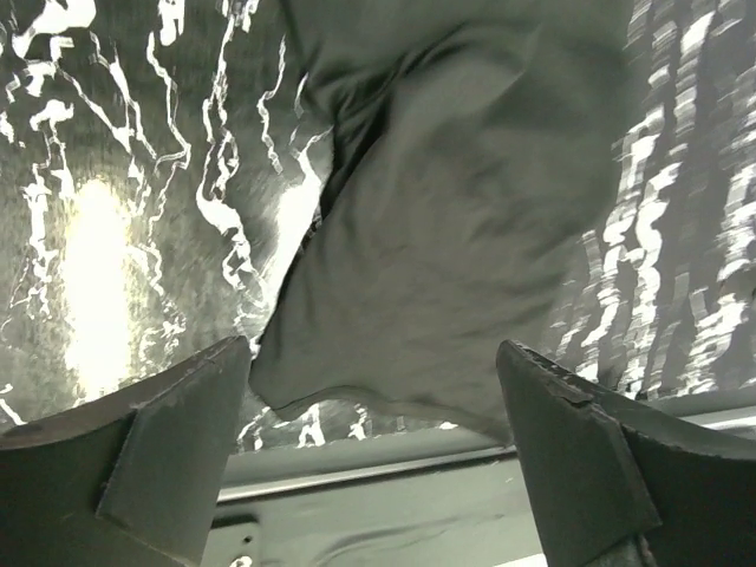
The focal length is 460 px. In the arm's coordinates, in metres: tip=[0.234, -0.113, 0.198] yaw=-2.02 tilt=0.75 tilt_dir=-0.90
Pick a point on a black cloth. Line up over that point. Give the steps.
Black cloth: at (476, 111)
Where the gripper would land: (276, 263)
Gap right in the picture ≈ 0.151 m
Gap up in the picture ≈ 0.110 m
Picture right, in the arm's axes = (cos(yaw), sin(yaw)) = (cos(-2.02), sin(-2.02)) = (-0.434, -0.901)
Picture up, in the arm's axes = (-sin(yaw), cos(yaw)) = (0.901, -0.434)
Move = gap right · picture right + gap up · picture up = 0.151 · (-0.434, -0.901) + 0.110 · (0.901, -0.434) = (0.034, -0.184) m
New position = tip + move = (0.234, -0.113) + (0.034, -0.184) = (0.268, -0.297) m
Distance to move = √(0.034² + (-0.184)²) = 0.187 m
Lined up before the move (within 0.02 m)? 0.187 ≥ 0.02, so no
